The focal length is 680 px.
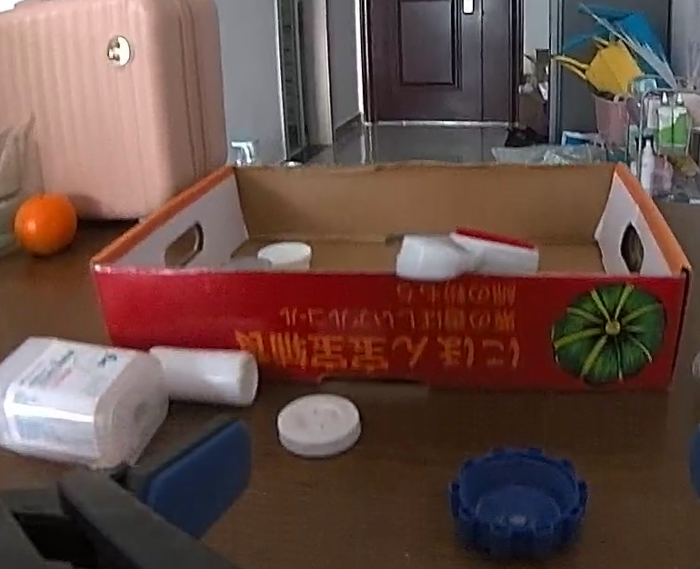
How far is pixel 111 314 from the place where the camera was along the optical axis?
38.5cm

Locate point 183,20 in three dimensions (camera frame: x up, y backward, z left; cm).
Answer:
(25.2, -61.3, 17.0)

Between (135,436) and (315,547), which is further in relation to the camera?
(135,436)

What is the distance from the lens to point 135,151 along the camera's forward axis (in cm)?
63.0

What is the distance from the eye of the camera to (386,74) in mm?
4864

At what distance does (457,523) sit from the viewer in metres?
0.252

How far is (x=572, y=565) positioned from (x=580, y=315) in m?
0.132

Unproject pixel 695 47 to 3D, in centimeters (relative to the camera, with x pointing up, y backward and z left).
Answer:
(88.1, -214.6, -124.6)

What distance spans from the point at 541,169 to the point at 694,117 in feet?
5.283

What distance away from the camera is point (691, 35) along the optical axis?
88.22 inches

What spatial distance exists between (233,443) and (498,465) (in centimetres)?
17.7

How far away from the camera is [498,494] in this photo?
27.0 centimetres

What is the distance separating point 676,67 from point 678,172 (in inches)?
34.23

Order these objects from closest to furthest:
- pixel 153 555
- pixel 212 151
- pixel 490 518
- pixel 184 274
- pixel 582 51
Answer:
1. pixel 153 555
2. pixel 490 518
3. pixel 184 274
4. pixel 212 151
5. pixel 582 51

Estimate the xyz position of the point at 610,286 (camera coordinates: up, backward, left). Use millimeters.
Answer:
(-2, -314, -126)

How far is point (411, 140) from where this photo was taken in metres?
4.441

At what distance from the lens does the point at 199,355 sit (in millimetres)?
361

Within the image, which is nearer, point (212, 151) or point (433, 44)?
point (212, 151)

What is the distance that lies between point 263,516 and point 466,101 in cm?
480.2

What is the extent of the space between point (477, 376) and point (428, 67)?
4.721m

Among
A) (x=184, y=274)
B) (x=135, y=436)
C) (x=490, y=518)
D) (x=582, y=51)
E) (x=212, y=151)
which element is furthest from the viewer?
(x=582, y=51)

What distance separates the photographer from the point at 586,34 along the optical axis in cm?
268.4
